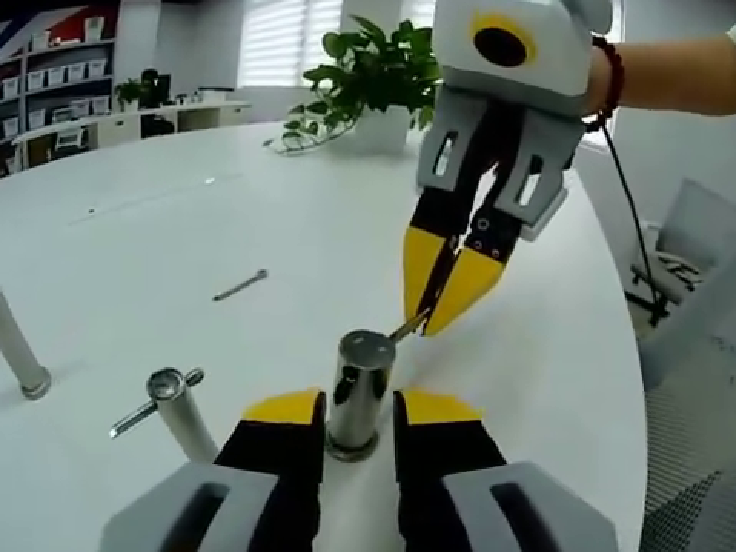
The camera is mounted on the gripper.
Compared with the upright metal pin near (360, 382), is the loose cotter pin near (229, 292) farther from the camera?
Yes.
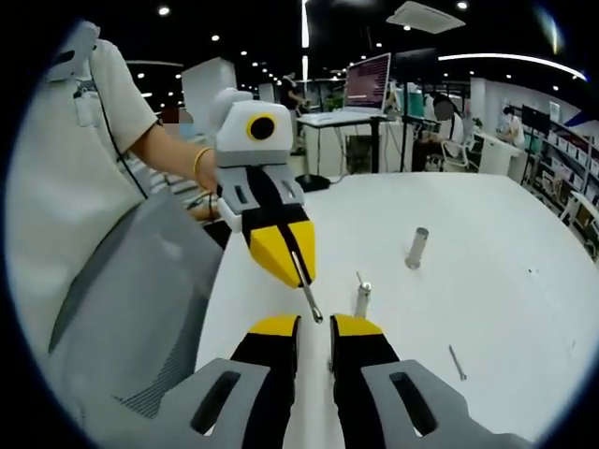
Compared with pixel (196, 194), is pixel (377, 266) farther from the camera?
No.
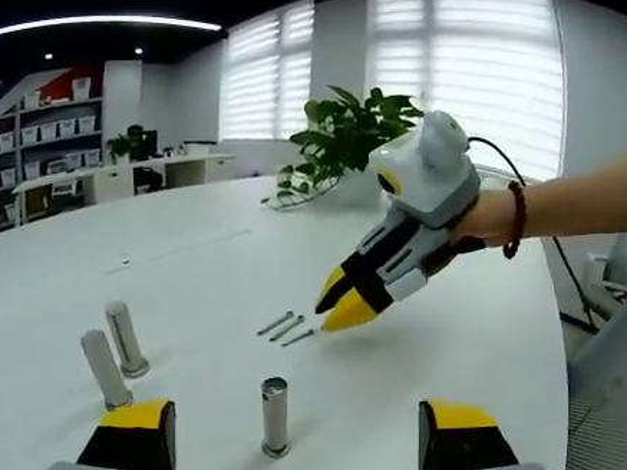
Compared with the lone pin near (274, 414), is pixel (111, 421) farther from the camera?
No.
